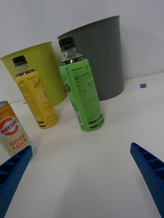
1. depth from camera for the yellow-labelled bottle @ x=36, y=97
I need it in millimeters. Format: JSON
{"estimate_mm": 352}
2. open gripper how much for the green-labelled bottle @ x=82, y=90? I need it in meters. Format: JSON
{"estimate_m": 0.060}
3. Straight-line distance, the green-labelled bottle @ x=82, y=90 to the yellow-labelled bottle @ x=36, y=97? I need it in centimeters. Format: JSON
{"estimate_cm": 14.5}
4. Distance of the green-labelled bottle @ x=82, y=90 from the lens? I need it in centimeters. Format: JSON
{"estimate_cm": 27.4}
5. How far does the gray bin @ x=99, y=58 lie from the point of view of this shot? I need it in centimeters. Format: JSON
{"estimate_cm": 38.5}
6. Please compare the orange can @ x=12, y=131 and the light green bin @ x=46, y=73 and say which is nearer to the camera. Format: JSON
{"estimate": "orange can"}
